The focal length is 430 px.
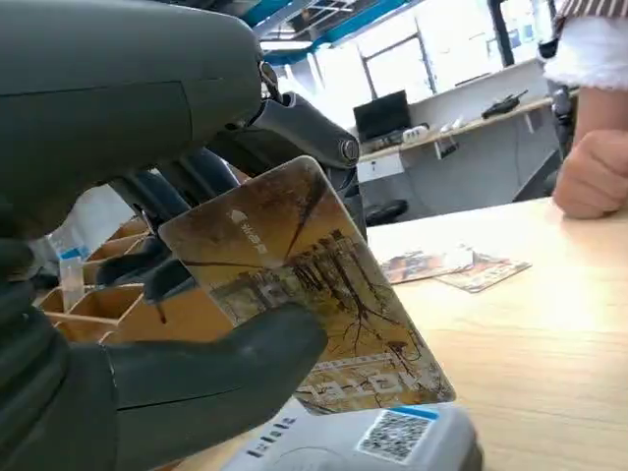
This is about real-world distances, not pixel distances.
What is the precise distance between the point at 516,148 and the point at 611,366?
2534mm

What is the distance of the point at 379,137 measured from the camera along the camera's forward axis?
308.5 centimetres

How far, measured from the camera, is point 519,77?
2.48 meters

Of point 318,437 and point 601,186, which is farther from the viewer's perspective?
point 601,186

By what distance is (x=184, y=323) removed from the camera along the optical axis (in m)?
0.23

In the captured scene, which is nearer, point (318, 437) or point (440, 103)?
point (318, 437)

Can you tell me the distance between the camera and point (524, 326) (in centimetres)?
23.8

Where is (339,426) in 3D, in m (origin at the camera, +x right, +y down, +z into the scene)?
(0.010, 0.074, 0.164)

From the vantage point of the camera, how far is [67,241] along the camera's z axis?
106.1cm

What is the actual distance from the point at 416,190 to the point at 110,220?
2.15m

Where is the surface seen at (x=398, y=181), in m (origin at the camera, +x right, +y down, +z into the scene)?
(0.572, -0.364, 2.872)

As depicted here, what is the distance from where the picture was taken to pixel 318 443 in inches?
6.26

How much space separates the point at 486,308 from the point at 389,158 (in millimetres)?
2639

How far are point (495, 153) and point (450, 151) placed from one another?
0.27 metres

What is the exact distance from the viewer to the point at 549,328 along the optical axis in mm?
227

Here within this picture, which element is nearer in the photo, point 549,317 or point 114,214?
point 549,317

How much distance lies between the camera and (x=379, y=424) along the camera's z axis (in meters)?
0.16
